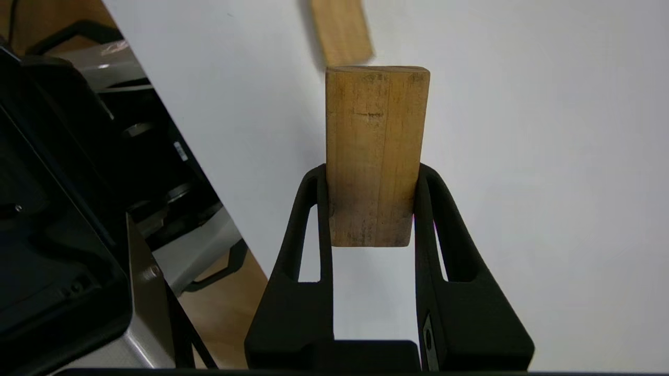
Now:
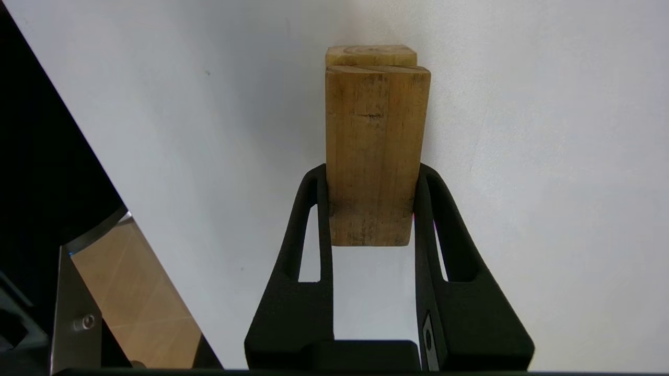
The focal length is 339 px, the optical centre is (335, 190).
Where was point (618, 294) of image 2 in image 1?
[610, 159]
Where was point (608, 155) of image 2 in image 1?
[542, 36]
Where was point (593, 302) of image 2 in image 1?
[592, 171]
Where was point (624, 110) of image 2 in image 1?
[537, 0]
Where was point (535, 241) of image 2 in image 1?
[518, 122]
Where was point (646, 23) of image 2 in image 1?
out of view
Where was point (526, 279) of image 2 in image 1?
[526, 161]
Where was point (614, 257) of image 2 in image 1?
[589, 123]
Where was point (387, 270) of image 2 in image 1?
hidden
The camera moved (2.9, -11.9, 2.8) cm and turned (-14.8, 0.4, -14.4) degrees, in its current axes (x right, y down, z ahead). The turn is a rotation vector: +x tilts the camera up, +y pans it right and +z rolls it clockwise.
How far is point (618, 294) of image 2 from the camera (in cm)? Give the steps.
Same point in image 1: (610, 159)
Lens distortion: small
Without the rotation = (610, 159) rotated by (14.8, -0.4, 14.4) degrees = (625, 141)
Disparity in y = 141 - 294 = -153 px
Pixels from centre = 141 - 190 = -49 px
Depth = (focal length · move down - pixels from centre · move ahead) / disparity = (339 · (-11.9) - (-49) · 2.8) / (-153) = (-4034.1 - (-137.2)) / (-153) = -3896.9 / (-153) = 25.5 cm
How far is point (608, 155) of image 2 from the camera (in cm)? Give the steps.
Same point in image 1: (542, 36)
Lens distortion: small
Without the rotation = (542, 36) rotated by (14.8, -0.4, 14.4) degrees = (617, -15)
Disparity in y = -15 - 155 = -170 px
Pixels from centre = -15 - 190 = -205 px
Depth = (focal length · move down - pixels from centre · move ahead) / disparity = (339 · (-11.9) - (-205) · 2.8) / (-170) = (-4034.1 - (-574)) / (-170) = -3460.1 / (-170) = 20.4 cm
